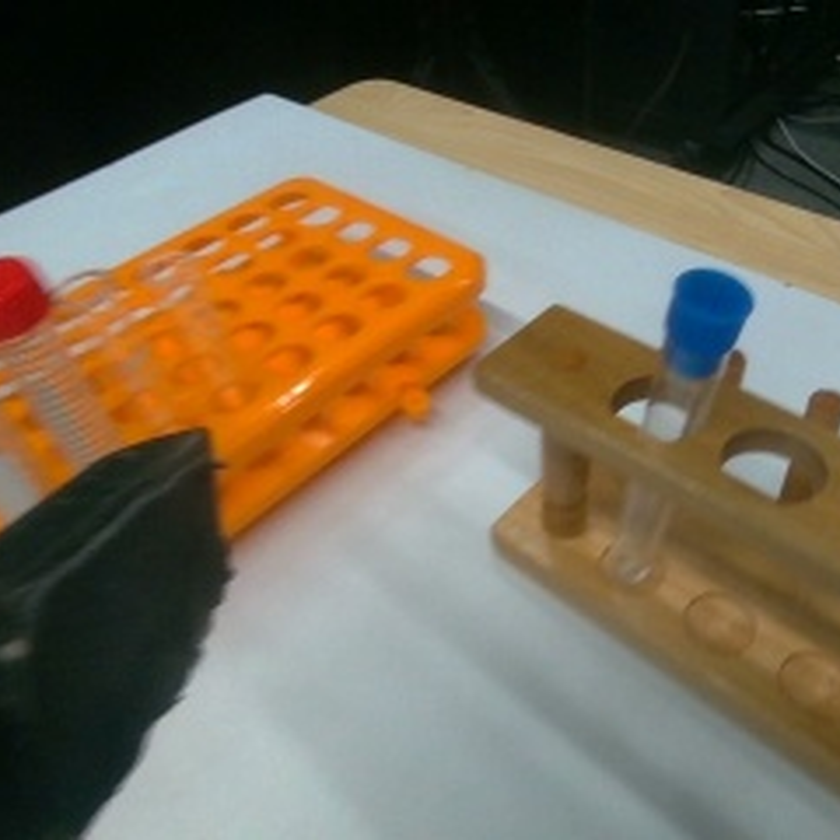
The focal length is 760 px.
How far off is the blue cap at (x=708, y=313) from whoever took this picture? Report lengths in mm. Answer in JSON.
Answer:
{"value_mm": 149}
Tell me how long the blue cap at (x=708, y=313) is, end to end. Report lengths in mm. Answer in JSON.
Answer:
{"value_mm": 22}
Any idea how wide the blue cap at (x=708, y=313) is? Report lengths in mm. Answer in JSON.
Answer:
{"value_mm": 14}
